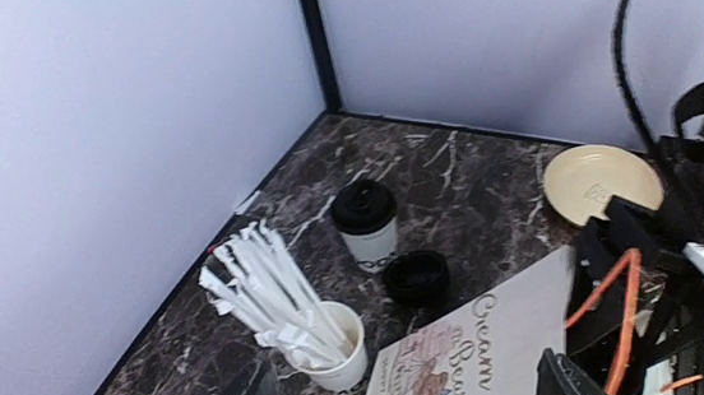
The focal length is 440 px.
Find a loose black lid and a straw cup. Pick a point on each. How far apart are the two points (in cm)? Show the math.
Loose black lid: at (417, 280), depth: about 56.8 cm
Straw cup: at (325, 347), depth: about 36.8 cm
Offset in the image plane: about 9.2 cm
Depth offset = 56.8 - 36.8 = 20.0 cm
Total distance = sqrt(offset in the image plane^2 + depth offset^2) = sqrt(9.2^2 + 20.0^2) = 22.0 cm
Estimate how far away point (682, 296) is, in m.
0.20
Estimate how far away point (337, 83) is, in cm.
100.8
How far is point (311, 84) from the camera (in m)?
0.96
